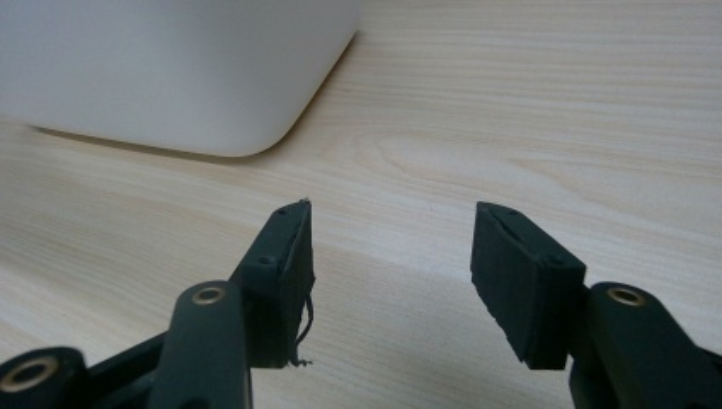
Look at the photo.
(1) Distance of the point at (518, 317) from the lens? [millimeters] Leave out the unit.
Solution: 75
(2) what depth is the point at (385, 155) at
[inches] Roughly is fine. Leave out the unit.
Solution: 8
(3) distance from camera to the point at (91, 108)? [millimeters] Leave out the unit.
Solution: 206
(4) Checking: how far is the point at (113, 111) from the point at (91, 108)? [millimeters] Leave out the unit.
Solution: 17
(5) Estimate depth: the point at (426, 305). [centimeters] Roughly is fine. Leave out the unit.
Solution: 14
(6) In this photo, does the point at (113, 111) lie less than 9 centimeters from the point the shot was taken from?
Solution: Nope
